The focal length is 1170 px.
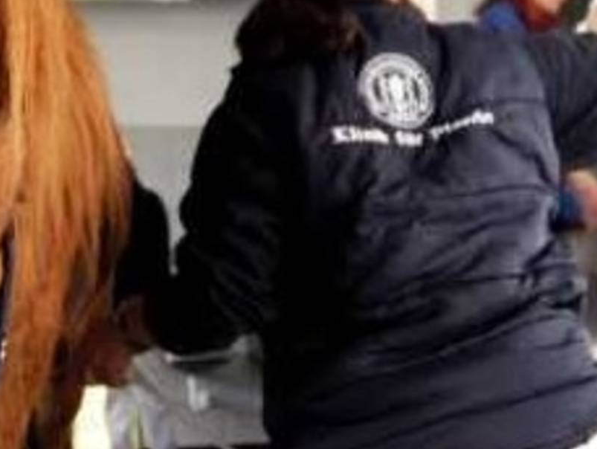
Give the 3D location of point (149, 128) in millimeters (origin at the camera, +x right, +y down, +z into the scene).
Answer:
(-914, -585, 7121)

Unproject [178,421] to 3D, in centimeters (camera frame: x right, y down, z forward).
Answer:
(-64, 104, 627)

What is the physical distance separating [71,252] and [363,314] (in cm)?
48

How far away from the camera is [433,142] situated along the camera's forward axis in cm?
118

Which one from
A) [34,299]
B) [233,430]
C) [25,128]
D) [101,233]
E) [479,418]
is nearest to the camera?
[25,128]

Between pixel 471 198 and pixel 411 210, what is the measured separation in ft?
0.20

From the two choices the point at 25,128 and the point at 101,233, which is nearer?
the point at 25,128

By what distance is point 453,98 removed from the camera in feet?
3.88

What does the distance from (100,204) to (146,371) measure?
0.83m

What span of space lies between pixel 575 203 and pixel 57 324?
1.39m

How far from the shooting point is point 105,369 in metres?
2.04

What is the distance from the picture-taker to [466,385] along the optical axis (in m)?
1.16

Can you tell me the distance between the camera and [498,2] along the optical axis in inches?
109

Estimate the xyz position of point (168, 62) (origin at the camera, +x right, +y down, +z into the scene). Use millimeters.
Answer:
(-814, -1011, 7251)

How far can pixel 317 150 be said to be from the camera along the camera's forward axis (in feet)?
3.78

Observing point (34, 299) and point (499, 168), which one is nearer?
point (499, 168)

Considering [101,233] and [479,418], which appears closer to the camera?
[479,418]

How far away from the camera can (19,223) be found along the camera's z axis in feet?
3.52

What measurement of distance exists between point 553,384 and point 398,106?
0.32 meters

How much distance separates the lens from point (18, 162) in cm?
94

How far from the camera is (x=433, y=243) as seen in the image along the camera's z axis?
45.7 inches

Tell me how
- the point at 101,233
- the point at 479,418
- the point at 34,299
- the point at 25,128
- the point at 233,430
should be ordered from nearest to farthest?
the point at 25,128
the point at 479,418
the point at 34,299
the point at 101,233
the point at 233,430

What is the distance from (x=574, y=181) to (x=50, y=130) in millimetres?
1762
